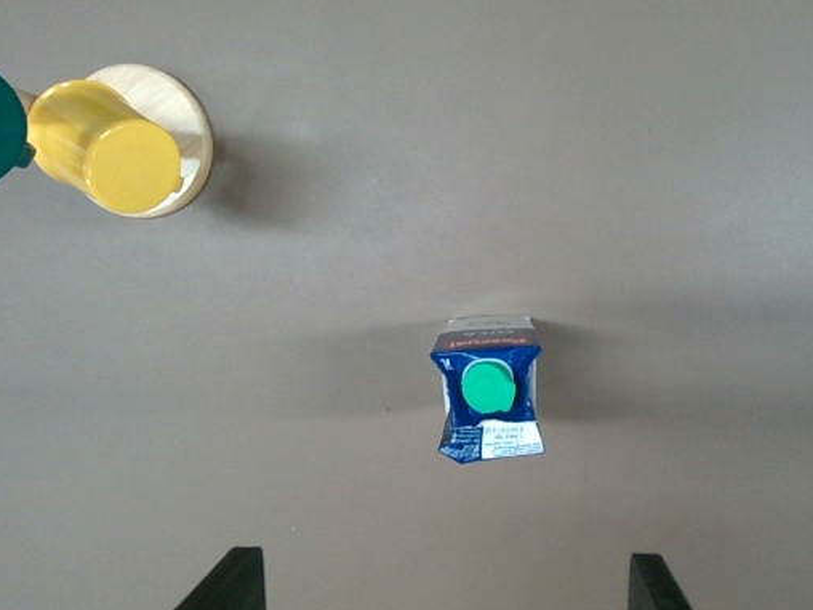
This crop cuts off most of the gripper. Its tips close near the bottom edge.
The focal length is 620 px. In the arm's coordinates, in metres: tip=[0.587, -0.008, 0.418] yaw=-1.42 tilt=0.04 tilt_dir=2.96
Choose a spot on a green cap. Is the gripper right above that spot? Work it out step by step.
Green cap: pixel (487, 385)
Where the gripper would land: (474, 409)
Error right in the image ≈ 0.008 m
Error up in the image ≈ 0.015 m
Image right, in the arm's axes = (cos(yaw), sin(yaw)) = (cos(-1.42), sin(-1.42)) = (0.150, -0.989)
Image up, in the arm's axes = (-sin(yaw), cos(yaw)) = (0.989, 0.150)
Move = error right × image right + error up × image up = 0.008 × (0.150, -0.989) + 0.015 × (0.989, 0.150) = (0.016, -0.006) m
New position = tip + move = (0.587, -0.008) + (0.016, -0.006) = (0.603, -0.014) m
Length of the move = √(0.016² + (-0.006)²) = 0.017 m
Lined up (within 0.02 m)? 0.017 < 0.02, so yes
